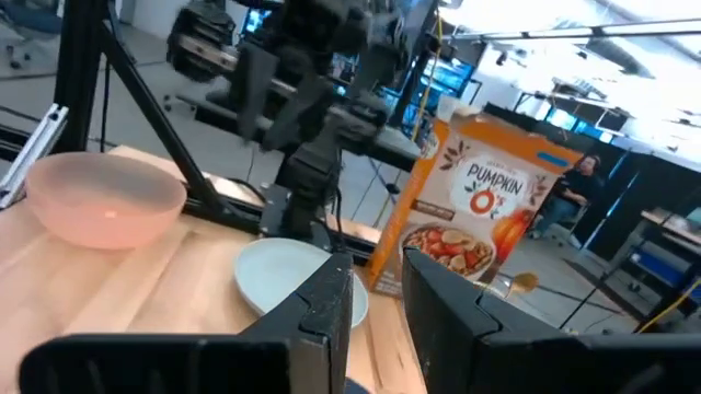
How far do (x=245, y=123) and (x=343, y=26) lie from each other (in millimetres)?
122

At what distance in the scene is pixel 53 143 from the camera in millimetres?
484

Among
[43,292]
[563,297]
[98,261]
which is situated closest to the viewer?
[43,292]

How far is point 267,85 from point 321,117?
61mm

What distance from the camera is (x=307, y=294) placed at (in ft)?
0.238

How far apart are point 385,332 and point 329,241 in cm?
19.2

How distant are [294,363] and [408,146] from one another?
46.69 inches

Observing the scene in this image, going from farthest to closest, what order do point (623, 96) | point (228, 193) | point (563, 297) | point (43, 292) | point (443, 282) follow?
point (623, 96) → point (563, 297) → point (228, 193) → point (43, 292) → point (443, 282)

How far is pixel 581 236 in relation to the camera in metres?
4.940

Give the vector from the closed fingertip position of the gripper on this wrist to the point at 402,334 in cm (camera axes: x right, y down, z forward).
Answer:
(7.3, 18.3, 41.5)

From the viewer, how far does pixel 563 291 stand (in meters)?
3.483

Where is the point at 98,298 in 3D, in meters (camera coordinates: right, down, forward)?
(-0.261, 0.105, 0.370)

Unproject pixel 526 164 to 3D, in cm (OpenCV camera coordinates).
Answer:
(26.7, -5.0, 52.3)

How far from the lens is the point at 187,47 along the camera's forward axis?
0.285 meters

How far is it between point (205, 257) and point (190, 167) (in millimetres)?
144

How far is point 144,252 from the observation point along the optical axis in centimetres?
45.8

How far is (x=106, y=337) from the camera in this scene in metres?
0.035

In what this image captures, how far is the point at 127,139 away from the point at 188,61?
8.822 feet

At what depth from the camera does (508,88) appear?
4907mm

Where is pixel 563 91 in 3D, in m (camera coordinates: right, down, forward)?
(2.964, -1.455, 4.794)

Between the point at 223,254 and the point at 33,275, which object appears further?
the point at 223,254

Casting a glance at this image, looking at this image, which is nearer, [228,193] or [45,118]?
[45,118]

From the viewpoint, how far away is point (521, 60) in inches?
188.07

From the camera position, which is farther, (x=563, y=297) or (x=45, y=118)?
(x=563, y=297)

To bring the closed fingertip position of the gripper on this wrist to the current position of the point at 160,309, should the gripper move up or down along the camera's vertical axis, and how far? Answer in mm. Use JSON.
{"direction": "down", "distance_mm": 104}

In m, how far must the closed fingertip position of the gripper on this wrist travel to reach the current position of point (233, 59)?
0.243

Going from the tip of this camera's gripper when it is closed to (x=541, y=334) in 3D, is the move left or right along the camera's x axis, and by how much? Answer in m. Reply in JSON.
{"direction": "right", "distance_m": 0.021}
